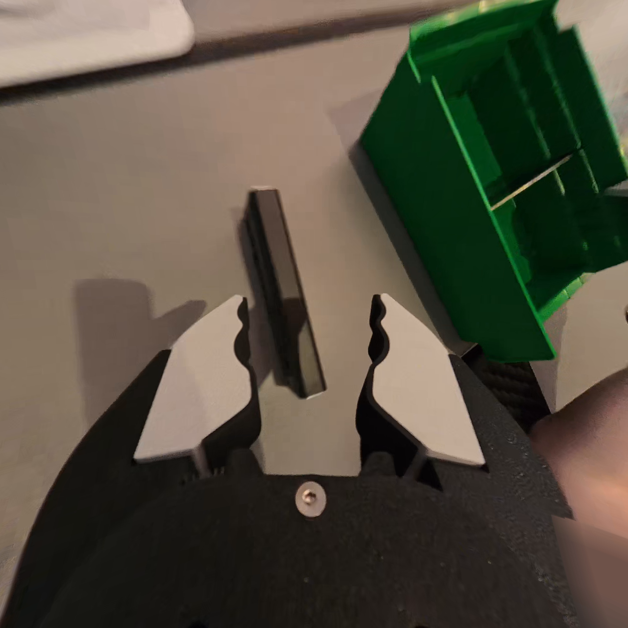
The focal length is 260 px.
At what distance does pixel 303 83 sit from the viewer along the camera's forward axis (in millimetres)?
269

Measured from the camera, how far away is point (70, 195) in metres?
0.201

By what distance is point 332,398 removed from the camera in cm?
26.6

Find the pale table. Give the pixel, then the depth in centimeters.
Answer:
(119,204), 21.2 centimeters

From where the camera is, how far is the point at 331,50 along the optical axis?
0.922 ft

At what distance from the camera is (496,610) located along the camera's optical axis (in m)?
0.038

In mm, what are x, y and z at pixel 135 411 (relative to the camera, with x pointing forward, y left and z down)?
(69, 47, 25)

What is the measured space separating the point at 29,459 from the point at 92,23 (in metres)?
0.332

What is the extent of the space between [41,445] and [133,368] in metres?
0.076

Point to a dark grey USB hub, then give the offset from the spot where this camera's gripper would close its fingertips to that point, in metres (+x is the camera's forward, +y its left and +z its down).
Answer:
(282,289), offset (0.059, 0.023, -0.011)

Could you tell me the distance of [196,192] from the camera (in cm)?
23.1

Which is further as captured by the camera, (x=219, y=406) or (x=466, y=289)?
(x=466, y=289)

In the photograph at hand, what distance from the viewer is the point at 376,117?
0.823ft

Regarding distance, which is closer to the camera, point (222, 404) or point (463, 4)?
point (222, 404)

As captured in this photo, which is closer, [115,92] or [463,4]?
[115,92]

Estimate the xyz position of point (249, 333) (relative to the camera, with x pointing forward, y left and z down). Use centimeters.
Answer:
(24.2, 5.9, 1.8)

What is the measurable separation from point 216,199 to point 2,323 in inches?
7.06

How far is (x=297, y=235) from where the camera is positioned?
0.858ft

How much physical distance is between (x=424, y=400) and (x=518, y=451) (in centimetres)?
2.2
